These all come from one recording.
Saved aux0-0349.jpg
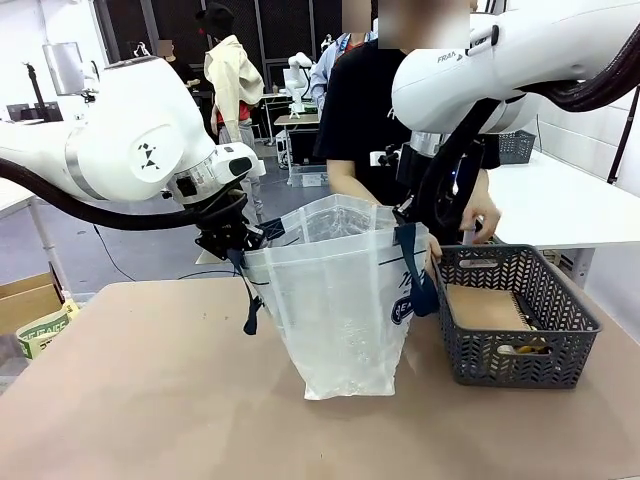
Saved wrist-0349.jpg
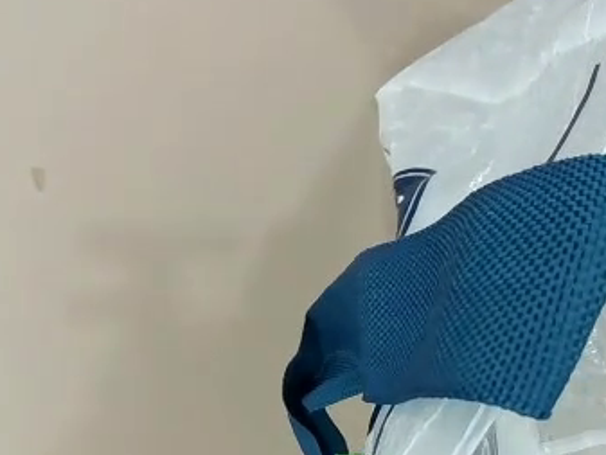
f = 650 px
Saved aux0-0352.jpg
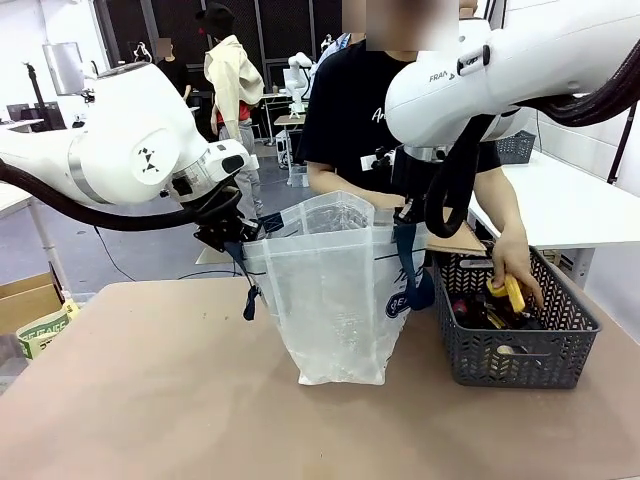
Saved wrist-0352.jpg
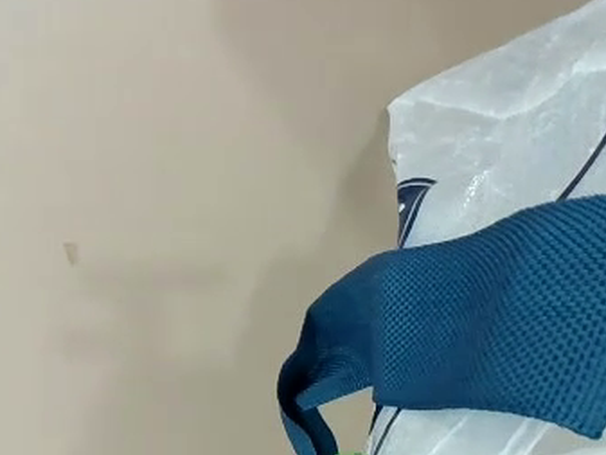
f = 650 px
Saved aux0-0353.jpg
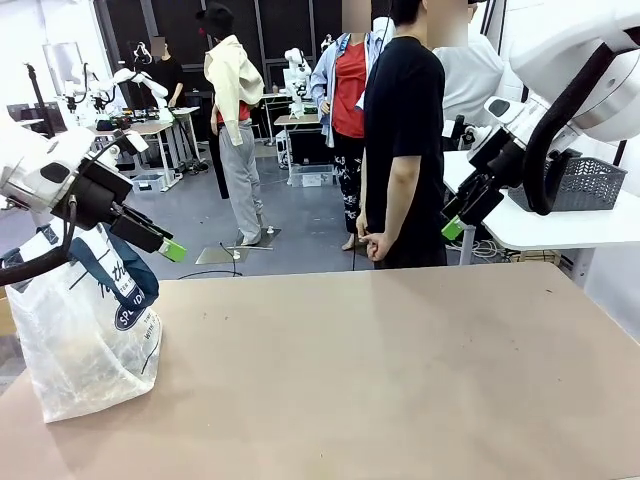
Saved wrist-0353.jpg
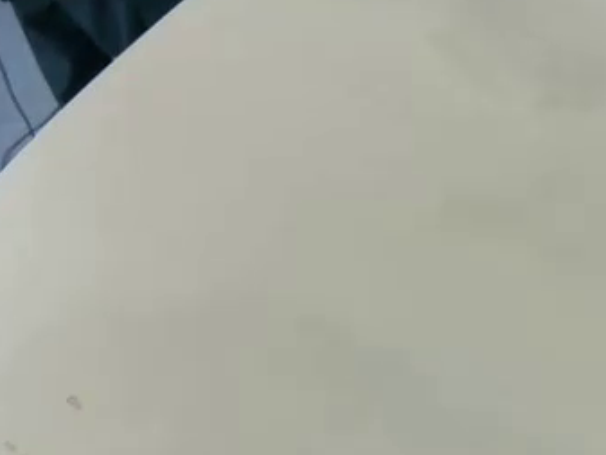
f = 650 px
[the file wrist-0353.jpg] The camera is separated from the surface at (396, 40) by 60.1 centimeters.
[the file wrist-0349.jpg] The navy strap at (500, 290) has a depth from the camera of 9.3 centimeters.
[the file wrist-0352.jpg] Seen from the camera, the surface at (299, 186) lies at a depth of 36.8 centimeters.
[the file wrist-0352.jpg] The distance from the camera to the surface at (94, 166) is 36.6 centimeters.
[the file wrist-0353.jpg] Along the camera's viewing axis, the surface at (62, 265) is 48.3 centimeters out.
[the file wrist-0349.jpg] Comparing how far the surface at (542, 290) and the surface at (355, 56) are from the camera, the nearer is the surface at (542, 290).
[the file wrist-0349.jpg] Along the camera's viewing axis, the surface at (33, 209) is 35.6 centimeters out.
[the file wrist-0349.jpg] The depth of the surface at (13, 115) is 35.9 centimeters.
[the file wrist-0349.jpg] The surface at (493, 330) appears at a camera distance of 9.3 centimeters.
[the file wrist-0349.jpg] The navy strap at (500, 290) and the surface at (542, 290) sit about 0.7 centimeters from each other.
